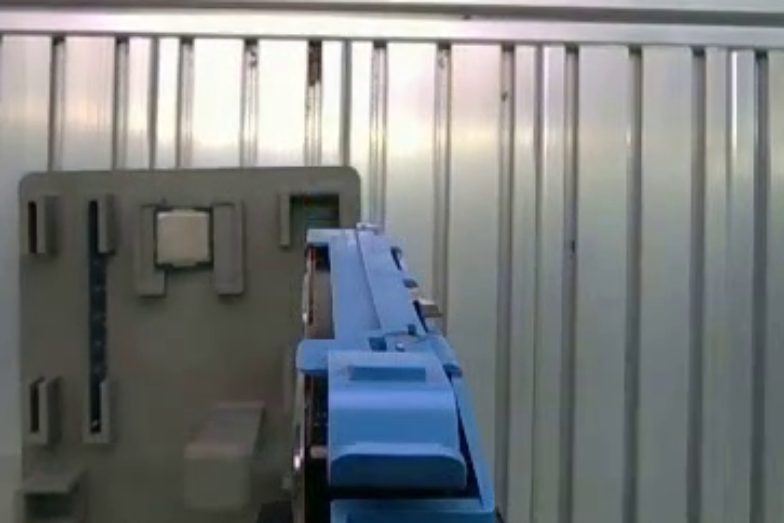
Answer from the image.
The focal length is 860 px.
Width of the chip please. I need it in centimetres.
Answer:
approximately 3.2 cm
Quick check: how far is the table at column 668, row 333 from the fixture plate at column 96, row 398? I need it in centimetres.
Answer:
approximately 34.9 cm
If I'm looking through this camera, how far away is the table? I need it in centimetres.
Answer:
approximately 52.8 cm
